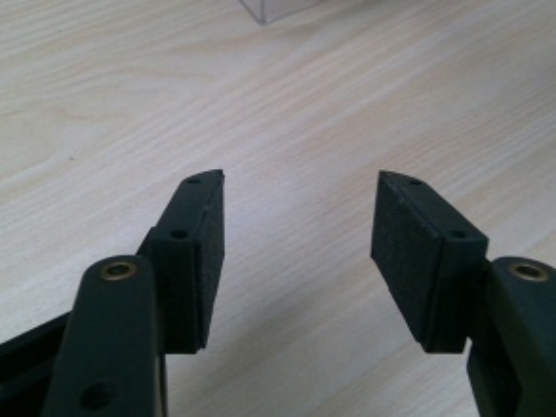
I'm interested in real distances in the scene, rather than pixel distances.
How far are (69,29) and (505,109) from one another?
0.20 metres

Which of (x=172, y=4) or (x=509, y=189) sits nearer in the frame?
(x=509, y=189)

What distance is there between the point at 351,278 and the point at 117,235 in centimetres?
8.2

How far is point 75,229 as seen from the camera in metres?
0.14

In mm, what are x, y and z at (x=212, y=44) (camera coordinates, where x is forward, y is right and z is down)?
(186, -30, -74)

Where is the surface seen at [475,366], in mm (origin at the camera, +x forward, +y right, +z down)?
(77, 36, 29)

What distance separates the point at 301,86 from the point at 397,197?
9.6cm

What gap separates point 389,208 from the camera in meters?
0.10

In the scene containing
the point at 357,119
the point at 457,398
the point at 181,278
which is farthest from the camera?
the point at 357,119

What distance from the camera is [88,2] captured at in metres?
0.19

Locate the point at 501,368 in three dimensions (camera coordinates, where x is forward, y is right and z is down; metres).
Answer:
(0.071, 0.039, 0.028)

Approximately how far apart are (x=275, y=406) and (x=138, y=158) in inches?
3.93

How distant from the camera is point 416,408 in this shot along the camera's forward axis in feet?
0.40

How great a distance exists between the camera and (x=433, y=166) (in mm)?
162

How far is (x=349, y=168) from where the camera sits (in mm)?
160

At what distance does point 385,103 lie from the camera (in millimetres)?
175

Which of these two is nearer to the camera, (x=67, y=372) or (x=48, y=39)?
(x=67, y=372)

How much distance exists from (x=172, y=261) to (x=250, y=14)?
0.515 ft

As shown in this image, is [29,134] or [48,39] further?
[48,39]

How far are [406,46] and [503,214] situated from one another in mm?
89

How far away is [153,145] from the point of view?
0.16 meters

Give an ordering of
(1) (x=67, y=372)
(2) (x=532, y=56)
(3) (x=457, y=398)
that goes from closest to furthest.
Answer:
(1) (x=67, y=372), (3) (x=457, y=398), (2) (x=532, y=56)

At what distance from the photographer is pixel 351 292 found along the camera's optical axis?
0.452 ft
